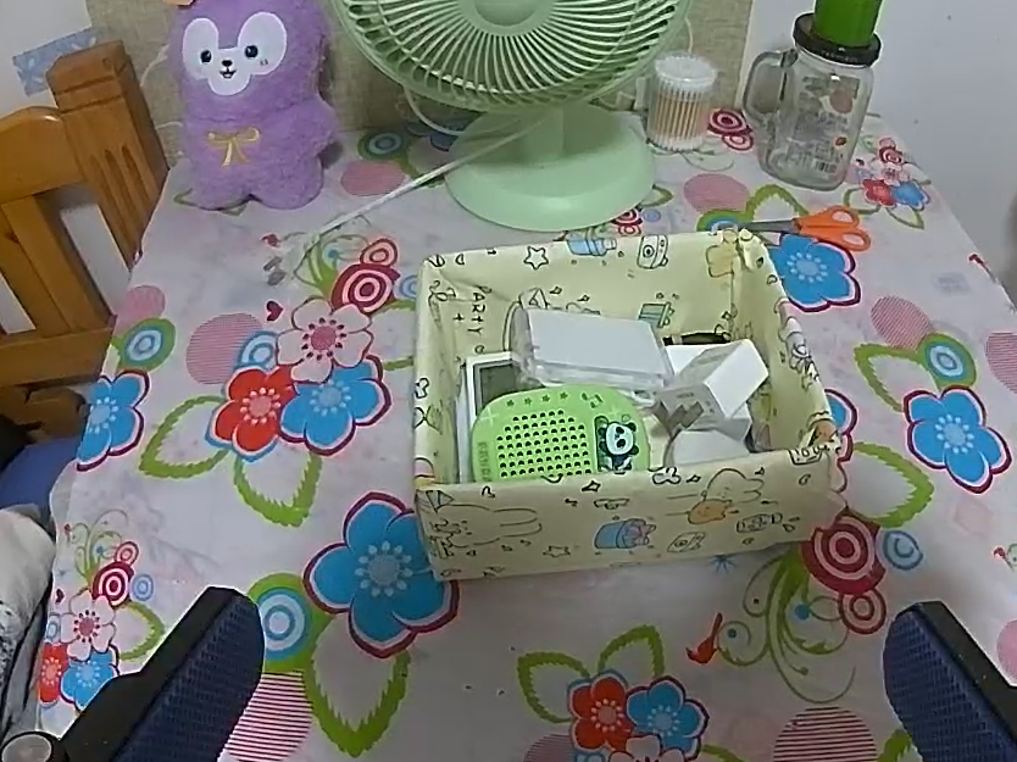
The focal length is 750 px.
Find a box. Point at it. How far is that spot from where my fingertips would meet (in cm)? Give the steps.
Where the fingertips would meet: at (567, 575), depth ~ 13.1 cm
Box: at (623, 409), depth ~ 38.8 cm
Ahead = object depth - fingertip depth = 38.8 - 13.1 = 25.7 cm
Right of the fingertips ~ 2.9 cm
Down from the fingertips ~ -2.0 cm
Straight-line distance = sqrt(ahead**2 + right**2 + down**2) = sqrt(25.7**2 + 2.9**2 + (-2.0)**2) = 25.9 cm
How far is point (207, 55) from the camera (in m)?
0.49
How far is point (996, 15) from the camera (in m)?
0.63
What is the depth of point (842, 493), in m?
0.42
